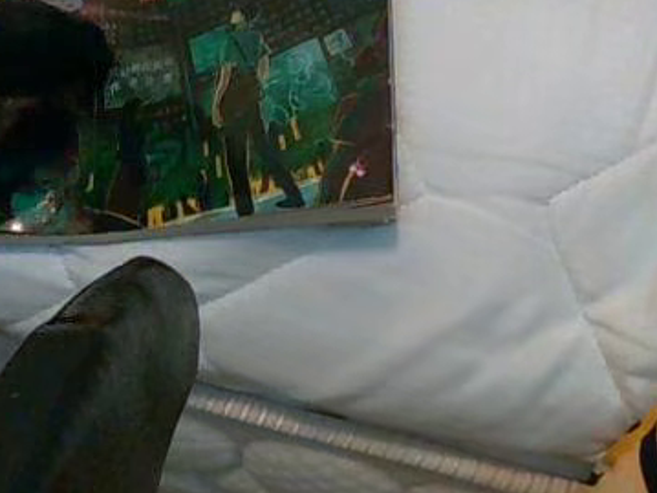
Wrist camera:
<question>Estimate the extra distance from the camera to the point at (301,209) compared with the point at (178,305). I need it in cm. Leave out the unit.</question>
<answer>13.5</answer>
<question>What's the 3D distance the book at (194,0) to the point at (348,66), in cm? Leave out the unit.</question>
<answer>6.0</answer>
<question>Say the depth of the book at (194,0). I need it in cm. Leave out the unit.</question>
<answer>26.0</answer>
